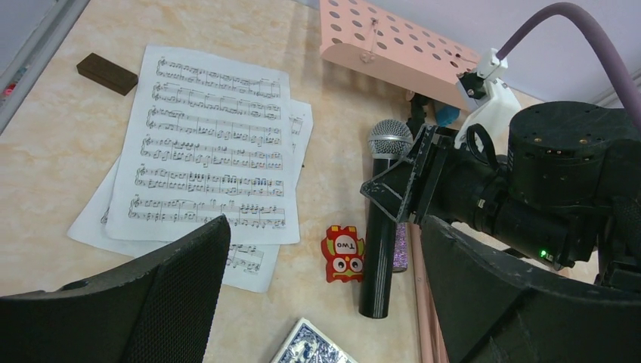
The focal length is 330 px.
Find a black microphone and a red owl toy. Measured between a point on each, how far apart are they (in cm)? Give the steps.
Black microphone: at (381, 228), depth ≈ 39.1 cm
Red owl toy: at (341, 245), depth ≈ 41.3 cm
Offset across the image ≈ 5.3 cm
Depth offset = 41.3 - 39.1 = 2.2 cm
Straight-line distance = √(offset across the image² + depth offset²) = √(5.3² + 2.2²) = 5.7 cm
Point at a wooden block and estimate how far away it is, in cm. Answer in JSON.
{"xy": [97, 68], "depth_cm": 40.4}
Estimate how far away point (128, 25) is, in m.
0.468
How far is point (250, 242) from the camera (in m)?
0.387
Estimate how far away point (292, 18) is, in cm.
61.8
